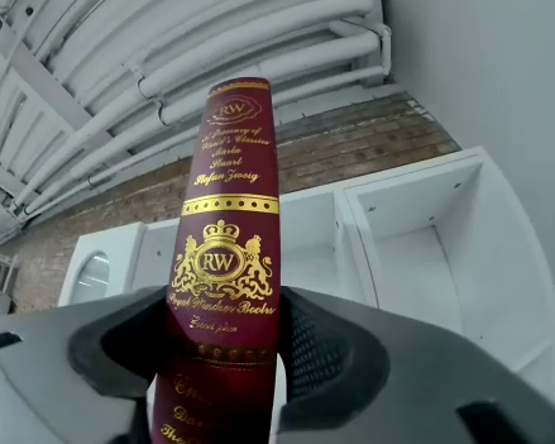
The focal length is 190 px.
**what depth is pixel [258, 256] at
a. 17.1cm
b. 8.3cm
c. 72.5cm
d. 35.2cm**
b. 8.3cm

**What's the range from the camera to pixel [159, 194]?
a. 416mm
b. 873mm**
b. 873mm

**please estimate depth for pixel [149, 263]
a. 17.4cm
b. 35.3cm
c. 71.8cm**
b. 35.3cm

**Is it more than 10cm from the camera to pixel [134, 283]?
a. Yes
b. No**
a. Yes

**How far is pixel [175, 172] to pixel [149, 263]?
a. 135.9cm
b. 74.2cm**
b. 74.2cm

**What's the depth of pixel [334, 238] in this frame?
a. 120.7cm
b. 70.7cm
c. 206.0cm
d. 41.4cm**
d. 41.4cm

